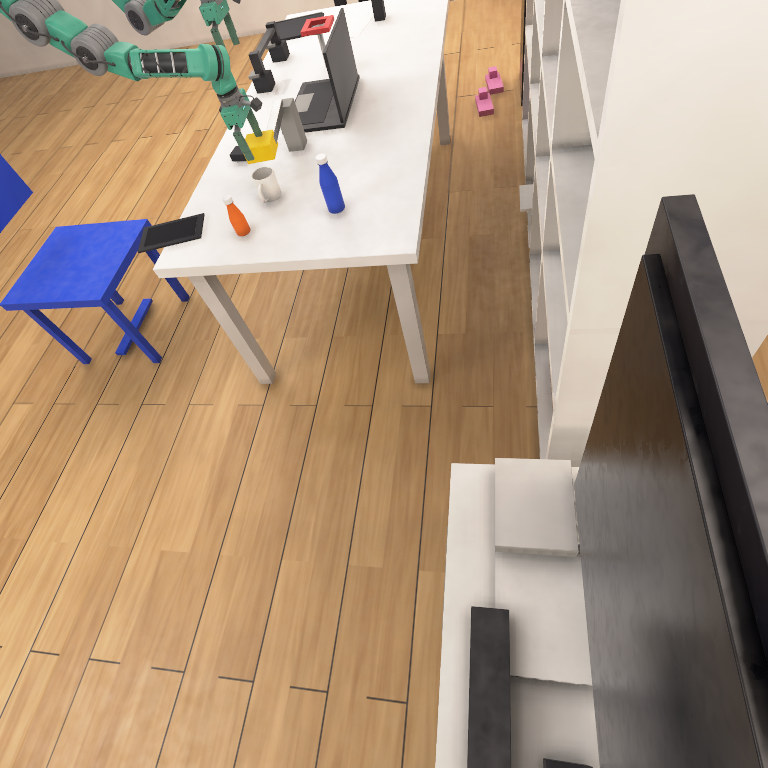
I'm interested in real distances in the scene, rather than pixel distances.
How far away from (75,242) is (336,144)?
1.329 m

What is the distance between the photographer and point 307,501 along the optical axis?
186.3 cm

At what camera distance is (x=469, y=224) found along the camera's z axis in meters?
2.565

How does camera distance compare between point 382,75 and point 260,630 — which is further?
point 382,75

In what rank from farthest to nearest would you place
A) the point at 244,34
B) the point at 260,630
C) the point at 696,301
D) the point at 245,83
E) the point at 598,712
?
1. the point at 244,34
2. the point at 245,83
3. the point at 260,630
4. the point at 598,712
5. the point at 696,301

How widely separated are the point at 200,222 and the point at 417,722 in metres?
1.676

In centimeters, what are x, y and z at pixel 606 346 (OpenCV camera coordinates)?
(46.1, -7.8, 104.5)

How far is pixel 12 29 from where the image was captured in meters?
4.799

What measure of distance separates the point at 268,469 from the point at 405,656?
2.763ft

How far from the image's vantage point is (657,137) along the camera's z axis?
681mm

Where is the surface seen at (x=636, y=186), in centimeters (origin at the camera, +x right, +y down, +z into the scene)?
(37.2, -29.1, 74.3)

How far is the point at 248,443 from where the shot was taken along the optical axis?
205.8 centimetres

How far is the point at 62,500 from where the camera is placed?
207.1 centimetres

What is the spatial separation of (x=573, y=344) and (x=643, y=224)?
309 millimetres

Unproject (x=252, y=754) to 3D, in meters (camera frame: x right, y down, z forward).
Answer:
(-0.377, 1.063, 1.447)

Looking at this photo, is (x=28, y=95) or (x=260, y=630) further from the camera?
(x=28, y=95)

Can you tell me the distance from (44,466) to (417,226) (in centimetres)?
191.1

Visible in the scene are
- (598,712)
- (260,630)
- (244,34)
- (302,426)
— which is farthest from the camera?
(244,34)

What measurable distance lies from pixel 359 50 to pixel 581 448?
196.9 centimetres

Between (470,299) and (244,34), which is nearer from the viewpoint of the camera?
(470,299)

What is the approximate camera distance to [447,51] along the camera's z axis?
12.089 ft

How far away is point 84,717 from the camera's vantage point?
158.7 centimetres

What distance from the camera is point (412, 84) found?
1.973 m
